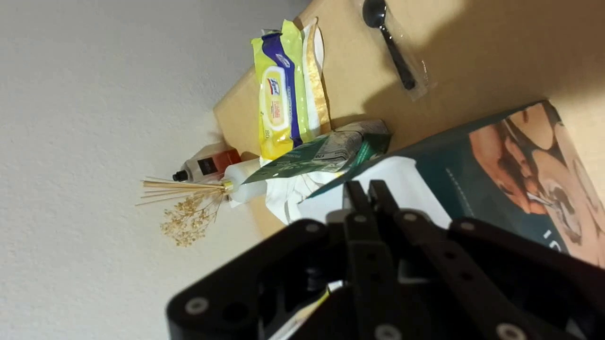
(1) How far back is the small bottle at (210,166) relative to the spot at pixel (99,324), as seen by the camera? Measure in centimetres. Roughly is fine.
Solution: 16 cm more distance.
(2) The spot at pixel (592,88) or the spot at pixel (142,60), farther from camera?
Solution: I think the spot at pixel (142,60).
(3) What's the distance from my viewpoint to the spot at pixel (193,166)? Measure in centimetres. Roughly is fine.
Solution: 72 cm.
